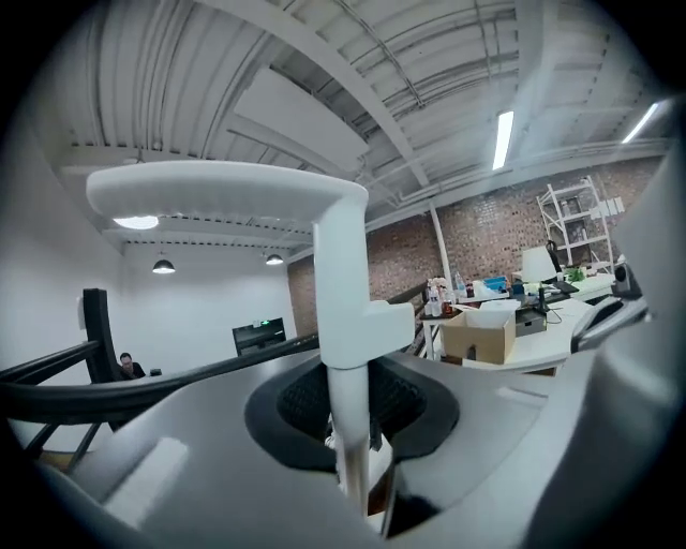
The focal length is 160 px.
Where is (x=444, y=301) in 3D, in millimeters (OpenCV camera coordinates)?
(848, 272, 1224)

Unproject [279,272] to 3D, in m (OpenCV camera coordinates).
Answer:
(-2.579, 0.127, 6.223)

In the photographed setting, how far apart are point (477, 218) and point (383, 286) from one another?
263.9cm

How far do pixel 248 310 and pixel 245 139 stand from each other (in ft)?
16.62

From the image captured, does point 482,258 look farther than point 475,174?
Yes

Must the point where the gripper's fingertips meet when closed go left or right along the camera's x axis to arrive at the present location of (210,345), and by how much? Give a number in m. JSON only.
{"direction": "left", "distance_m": 4.030}

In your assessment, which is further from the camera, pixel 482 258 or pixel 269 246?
pixel 269 246

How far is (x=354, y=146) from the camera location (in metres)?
1.66

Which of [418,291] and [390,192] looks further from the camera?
[390,192]

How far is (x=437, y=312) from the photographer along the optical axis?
124.1 cm

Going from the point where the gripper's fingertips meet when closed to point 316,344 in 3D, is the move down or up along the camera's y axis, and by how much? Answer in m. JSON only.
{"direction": "down", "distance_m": 0.212}

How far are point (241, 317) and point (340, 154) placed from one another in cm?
545.6

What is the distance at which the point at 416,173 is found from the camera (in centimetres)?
239.1

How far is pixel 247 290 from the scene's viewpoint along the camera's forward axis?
5.08 meters

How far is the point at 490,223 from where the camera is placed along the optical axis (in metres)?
2.46

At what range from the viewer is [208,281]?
161.43 inches

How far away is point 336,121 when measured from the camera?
4.233 feet

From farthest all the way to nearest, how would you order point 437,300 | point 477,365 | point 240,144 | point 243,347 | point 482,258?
1. point 243,347
2. point 482,258
3. point 240,144
4. point 437,300
5. point 477,365

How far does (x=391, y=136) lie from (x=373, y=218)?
2.69 meters

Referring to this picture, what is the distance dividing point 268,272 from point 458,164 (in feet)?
21.41

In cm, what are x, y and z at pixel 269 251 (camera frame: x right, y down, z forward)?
(-282.5, -69.9, 584.0)

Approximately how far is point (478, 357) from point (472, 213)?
3.38 metres

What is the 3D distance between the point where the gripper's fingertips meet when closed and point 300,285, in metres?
6.29

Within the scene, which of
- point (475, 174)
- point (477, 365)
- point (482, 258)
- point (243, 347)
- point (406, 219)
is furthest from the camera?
point (243, 347)

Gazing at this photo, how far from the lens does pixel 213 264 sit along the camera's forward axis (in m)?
4.29

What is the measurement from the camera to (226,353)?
4145 mm

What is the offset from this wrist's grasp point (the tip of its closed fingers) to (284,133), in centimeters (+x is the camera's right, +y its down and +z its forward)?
(-60.7, -143.8, 119.0)
